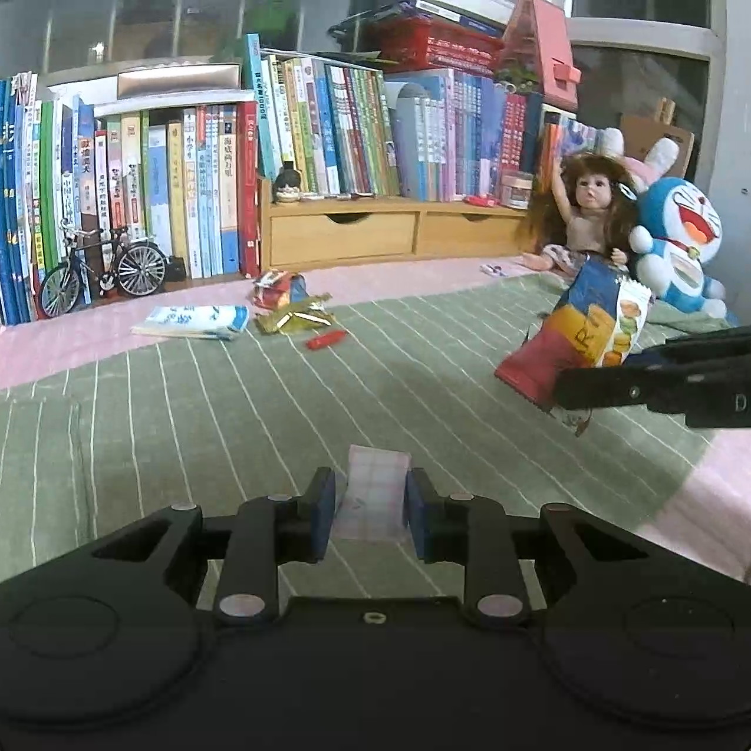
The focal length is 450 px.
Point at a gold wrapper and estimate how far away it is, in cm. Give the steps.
Location: (306, 315)
Edge pixels: (256, 323), (327, 310)
Apparent span = √((327 - 256)² + (323 - 310)²) = 72 px
Physical span ≈ 7.1 cm
Depth = focal length × physical span / apparent span = 450 × 7.1 / 72 = 44.4 cm
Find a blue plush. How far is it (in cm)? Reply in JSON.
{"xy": [679, 232], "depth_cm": 54.7}
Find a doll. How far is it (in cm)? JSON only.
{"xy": [588, 208], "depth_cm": 65.0}
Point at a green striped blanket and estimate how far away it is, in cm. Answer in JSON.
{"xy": [15, 477], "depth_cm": 21.1}
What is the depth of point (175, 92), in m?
0.414
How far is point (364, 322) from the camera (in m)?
0.449
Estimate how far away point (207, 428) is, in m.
0.284
